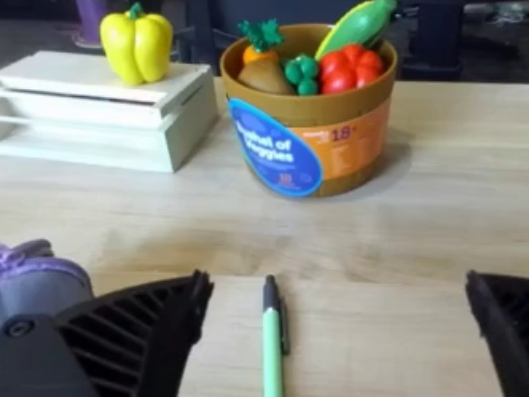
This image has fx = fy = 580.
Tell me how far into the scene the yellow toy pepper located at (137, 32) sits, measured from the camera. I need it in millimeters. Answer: 484
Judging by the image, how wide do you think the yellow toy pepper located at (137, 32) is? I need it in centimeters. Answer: 5.7
